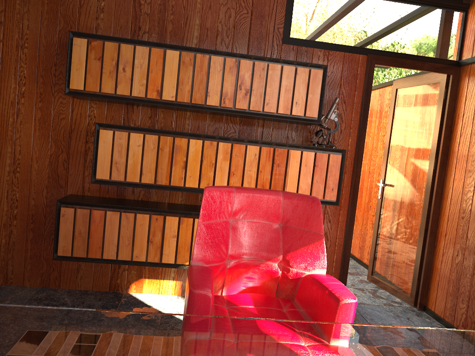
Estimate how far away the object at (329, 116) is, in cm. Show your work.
Endpoints: (336, 97), (330, 147)
True size ≈ 35.0 cm
Apparent size = √((336 - 330)² + (147 - 97)²) = 50 px
Focal length ≈ 410 px
Depth = focal length × true size / apparent size = 410 × 35.0 / 50 = 287.0 cm
